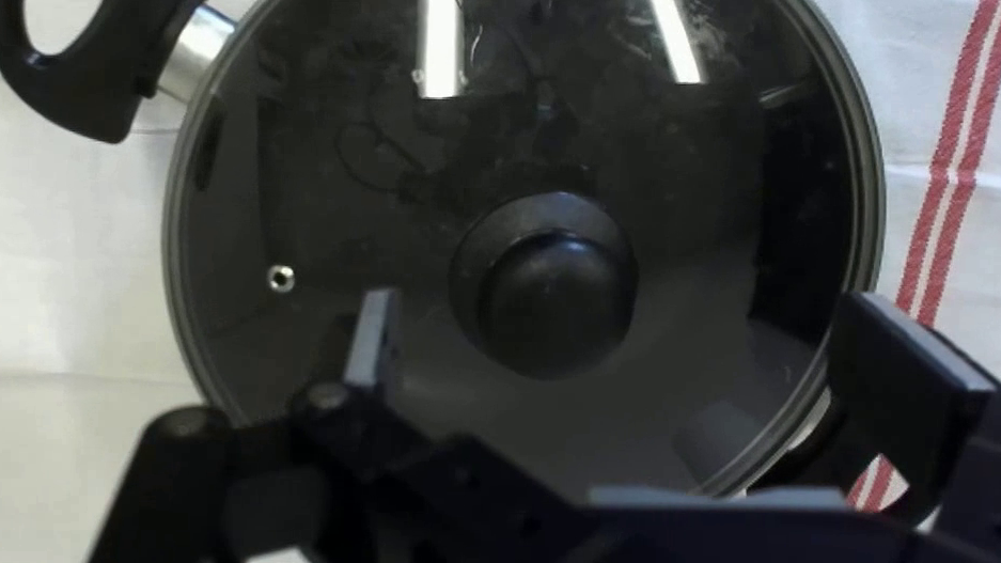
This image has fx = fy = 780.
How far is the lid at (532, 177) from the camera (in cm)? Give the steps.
Physical size ≈ 24.1 cm
Endpoints: (200, 98), (876, 260)
Size in the image = sqrt((876 - 200)^2 + (260 - 98)^2) = 695 px
Depth = focal length * physical size / size in the image = 780 * 24.1 / 695 = 27.0 cm
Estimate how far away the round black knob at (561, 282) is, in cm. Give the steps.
Physical size ≈ 5.1 cm
Endpoints: (455, 307), (635, 266)
Size in the image = sqrt((635 - 455)^2 + (307 - 266)^2) = 185 px
Depth = focal length * physical size / size in the image = 780 * 5.1 / 185 = 21.5 cm
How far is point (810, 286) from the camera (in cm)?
27.7
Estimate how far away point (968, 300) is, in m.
0.411
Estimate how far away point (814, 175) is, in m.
0.267
